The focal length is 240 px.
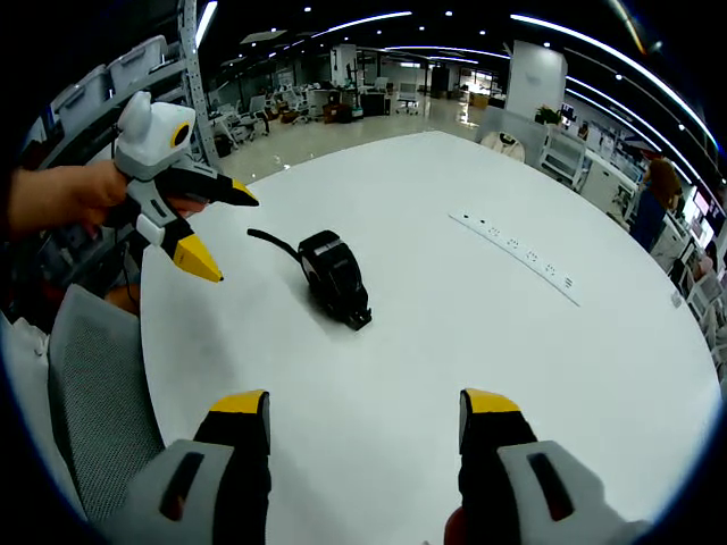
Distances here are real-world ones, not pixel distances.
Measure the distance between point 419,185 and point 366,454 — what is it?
0.509 m

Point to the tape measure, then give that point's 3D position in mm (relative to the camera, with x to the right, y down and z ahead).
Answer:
(333, 277), at (-34, -3, 240)

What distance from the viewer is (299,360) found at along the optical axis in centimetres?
24.7

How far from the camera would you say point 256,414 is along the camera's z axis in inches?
2.89

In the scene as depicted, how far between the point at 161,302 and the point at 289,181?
40.5cm

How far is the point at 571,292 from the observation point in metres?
0.296

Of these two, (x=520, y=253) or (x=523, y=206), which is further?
(x=523, y=206)

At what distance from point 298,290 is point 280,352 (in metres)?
0.092

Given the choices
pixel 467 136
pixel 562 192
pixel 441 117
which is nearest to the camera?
pixel 562 192

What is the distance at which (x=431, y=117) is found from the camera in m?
4.117

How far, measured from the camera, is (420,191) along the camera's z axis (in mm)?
484

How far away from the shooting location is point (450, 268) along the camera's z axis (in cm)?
33.3

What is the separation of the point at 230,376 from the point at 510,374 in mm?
322

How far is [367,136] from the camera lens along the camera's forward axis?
310.3cm

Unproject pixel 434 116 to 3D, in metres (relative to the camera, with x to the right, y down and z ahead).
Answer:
(1.437, -3.537, 4.173)

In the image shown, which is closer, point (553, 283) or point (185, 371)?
point (185, 371)

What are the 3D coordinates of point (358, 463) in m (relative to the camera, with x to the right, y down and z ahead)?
(-0.009, 0.170, 0.175)

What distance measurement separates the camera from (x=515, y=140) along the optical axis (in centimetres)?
106.4
